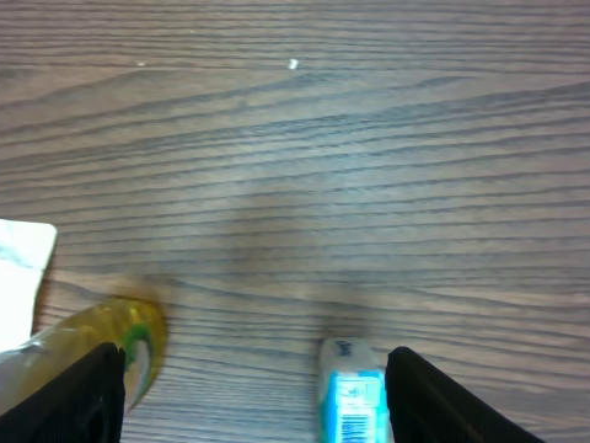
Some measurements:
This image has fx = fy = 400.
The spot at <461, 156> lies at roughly 9.0 in from the camera.
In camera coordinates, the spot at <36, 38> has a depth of 8.8 in.
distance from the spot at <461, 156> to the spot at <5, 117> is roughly 10.5 in
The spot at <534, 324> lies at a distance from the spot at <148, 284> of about 8.6 in.
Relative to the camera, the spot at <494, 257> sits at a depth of 9.0 in.
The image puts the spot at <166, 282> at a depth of 8.9 in.
